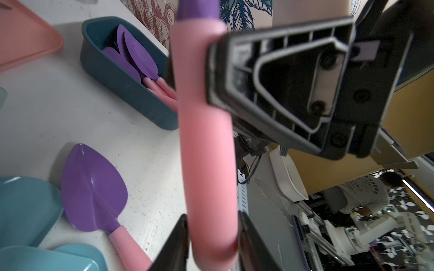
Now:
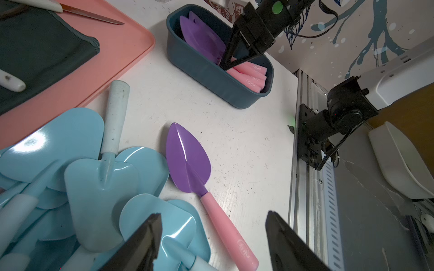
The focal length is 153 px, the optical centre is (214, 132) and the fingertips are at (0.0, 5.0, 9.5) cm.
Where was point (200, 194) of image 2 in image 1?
[109, 230]
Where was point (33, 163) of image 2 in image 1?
out of view
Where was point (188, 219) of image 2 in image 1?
[86, 266]
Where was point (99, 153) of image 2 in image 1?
out of view
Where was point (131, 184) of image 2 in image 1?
out of view
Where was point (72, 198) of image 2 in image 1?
out of view
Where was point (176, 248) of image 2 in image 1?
out of view
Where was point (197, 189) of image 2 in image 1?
[105, 224]
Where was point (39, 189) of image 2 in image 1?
out of view
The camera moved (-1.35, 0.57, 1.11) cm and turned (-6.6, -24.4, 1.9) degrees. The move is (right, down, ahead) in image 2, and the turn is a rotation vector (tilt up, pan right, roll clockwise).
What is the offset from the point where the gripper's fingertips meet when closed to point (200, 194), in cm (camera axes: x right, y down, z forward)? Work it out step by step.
In image 1: (109, 230)
Lens distortion: small
Without the rotation = (109, 230) rotated by (6.6, 24.4, -1.9) degrees = (192, 196)
Parallax in x = 192 - 200 = -8 px, too small to triangulate
Depth ≈ 22.0 cm
Right of the camera ≈ -2.0 cm
Down from the camera ≈ 8.4 cm
Offset = (right, down, depth) - fingertips = (-2.0, 8.4, 22.0) - (0.0, 5.0, 9.5) = (-2.0, 3.4, 12.5) cm
Would the fingertips close on that exact spot? no
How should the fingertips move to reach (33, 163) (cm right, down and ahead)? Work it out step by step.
In image 1: out of view, so can't triangulate
Depth ≈ 15.3 cm
Right of the camera = (x - centre x) · depth / focal length = (33 - 214) · 15.3 / 153 = -18.1 cm
Down from the camera = (y - centre y) · depth / focal length = (163 - 132) · 15.3 / 153 = 3.1 cm
Offset = (right, down, depth) - fingertips = (-18.1, 3.1, 15.3) - (0.0, 5.0, 9.5) = (-18.1, -1.9, 5.8) cm
Would the fingertips close on that exact spot? no
